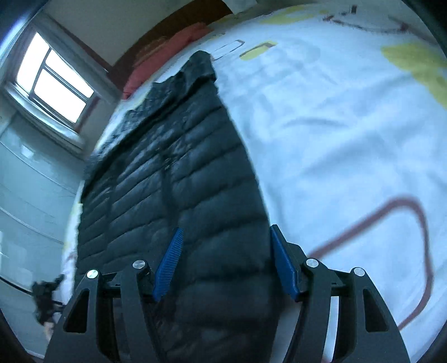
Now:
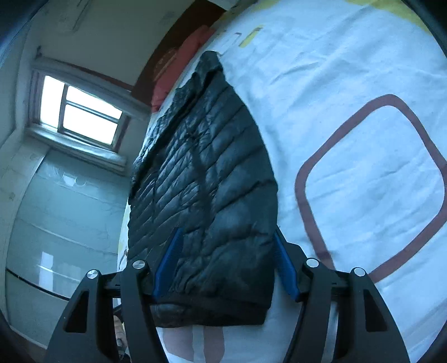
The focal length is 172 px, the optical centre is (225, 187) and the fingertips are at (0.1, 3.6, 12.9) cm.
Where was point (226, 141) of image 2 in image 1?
[210, 183]
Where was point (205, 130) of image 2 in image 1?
[181, 153]
